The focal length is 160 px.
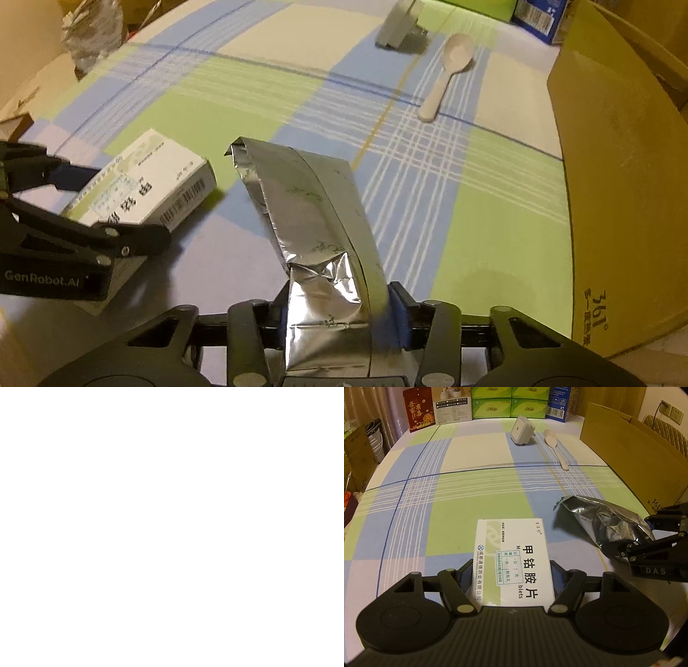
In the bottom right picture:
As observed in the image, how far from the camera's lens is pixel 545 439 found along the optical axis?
1.261 ft

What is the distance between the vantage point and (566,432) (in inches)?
17.26

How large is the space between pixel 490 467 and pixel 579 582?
26.4 centimetres

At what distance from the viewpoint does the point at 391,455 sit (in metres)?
0.32

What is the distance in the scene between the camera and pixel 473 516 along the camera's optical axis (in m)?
0.22

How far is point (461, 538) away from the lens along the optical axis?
7.63 inches

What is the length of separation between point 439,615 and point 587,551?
18.7 centimetres

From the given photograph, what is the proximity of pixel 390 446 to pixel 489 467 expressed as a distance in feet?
4.87

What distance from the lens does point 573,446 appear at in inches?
14.79

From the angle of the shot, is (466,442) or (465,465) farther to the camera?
(466,442)

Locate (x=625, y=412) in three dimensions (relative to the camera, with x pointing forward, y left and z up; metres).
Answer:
(0.602, -0.672, 0.665)

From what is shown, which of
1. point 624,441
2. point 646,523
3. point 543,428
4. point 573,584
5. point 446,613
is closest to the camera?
point 446,613

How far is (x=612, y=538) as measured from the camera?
166 millimetres

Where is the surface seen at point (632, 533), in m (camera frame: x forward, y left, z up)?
(0.142, -0.133, -0.010)

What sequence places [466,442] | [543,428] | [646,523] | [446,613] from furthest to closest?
[543,428]
[466,442]
[646,523]
[446,613]

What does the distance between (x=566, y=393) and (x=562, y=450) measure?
297 millimetres

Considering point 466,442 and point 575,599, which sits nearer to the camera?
point 575,599

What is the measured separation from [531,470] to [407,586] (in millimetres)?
274

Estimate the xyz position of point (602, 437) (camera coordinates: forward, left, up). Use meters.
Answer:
(0.319, -0.228, 0.220)

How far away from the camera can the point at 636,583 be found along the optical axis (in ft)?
0.53

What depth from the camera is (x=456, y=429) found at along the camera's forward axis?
409mm

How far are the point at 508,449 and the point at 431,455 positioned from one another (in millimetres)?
180

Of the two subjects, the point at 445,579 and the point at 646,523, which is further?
the point at 646,523
